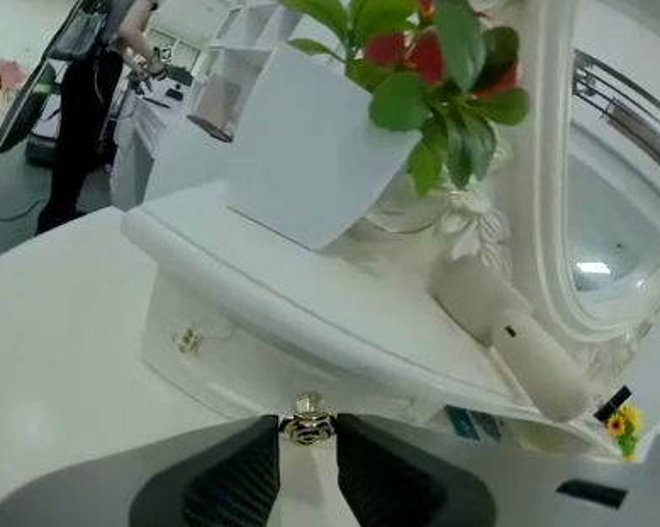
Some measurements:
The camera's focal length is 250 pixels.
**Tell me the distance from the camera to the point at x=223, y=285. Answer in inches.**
2.8 inches.

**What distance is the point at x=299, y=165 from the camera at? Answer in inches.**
3.9 inches.

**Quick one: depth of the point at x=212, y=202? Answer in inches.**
4.3 inches.

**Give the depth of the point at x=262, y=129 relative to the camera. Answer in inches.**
3.7 inches.

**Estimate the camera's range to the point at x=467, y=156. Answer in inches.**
3.8 inches.

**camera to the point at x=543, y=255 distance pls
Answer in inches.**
8.2 inches.

